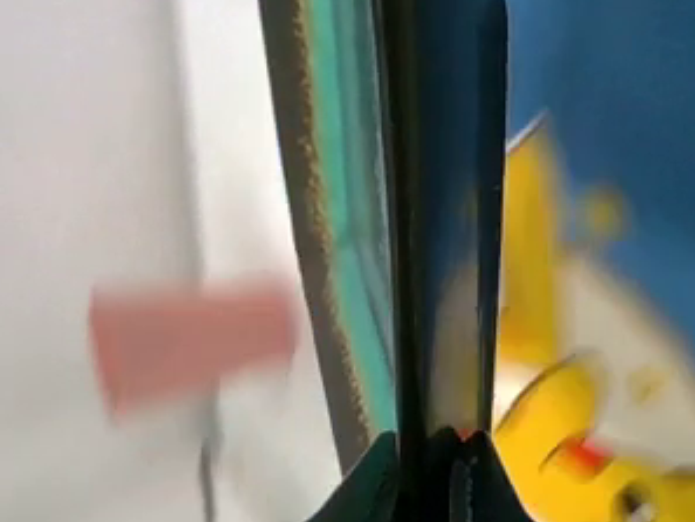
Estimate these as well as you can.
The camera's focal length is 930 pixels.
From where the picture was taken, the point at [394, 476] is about 4.5 inches away.
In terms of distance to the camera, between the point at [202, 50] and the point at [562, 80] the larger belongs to the point at [202, 50].
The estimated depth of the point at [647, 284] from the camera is 12.7 inches.
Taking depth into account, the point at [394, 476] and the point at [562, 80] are 10.4 inches apart.
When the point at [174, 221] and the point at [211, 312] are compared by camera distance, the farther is the point at [174, 221].
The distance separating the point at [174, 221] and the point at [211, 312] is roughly 10.0 inches.
